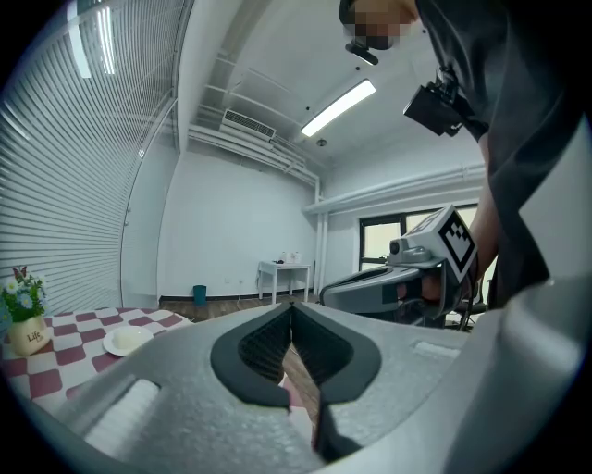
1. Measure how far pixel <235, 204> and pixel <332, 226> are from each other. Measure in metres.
About 2.22 metres.
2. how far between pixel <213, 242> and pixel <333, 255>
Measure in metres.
About 2.51 metres.
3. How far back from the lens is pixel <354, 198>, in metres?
About 2.42 metres.
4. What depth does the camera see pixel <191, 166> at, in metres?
About 1.99 metres.
